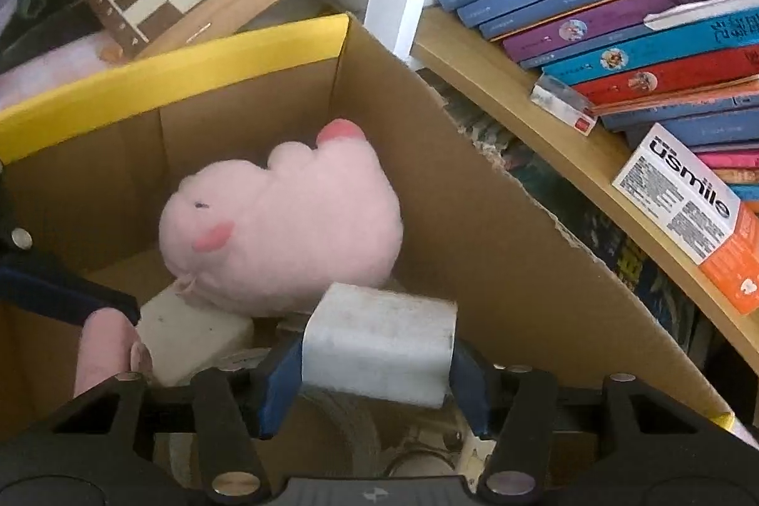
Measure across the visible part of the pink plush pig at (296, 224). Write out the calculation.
Real span ≈ 10.2 cm
Edge pixels: (168, 270), (394, 191)
Span in the image = √((394 - 168)² + (270 - 191)²) = 239 px
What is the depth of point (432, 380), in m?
0.136
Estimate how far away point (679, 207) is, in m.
0.262
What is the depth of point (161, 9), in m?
0.292
